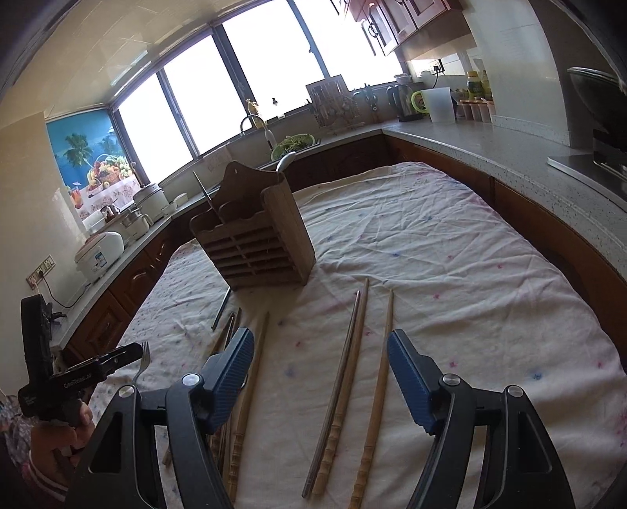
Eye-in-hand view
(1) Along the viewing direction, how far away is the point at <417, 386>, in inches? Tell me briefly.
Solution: Along the camera's viewing axis, the point at <417, 386> is 2.9 inches out.
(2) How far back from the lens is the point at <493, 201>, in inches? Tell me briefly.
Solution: Seen from the camera, the point at <493, 201> lies at a depth of 15.4 inches.
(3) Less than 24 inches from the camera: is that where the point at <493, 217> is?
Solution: Yes
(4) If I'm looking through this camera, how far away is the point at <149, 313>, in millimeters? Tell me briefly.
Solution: The distance from the camera to the point at <149, 313> is 452 millimeters.
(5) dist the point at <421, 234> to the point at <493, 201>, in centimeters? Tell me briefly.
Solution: Taking depth into account, the point at <421, 234> and the point at <493, 201> are 24.6 centimeters apart.
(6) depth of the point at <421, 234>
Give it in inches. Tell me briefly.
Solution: Measured from the camera, the point at <421, 234> is 12.7 inches away.
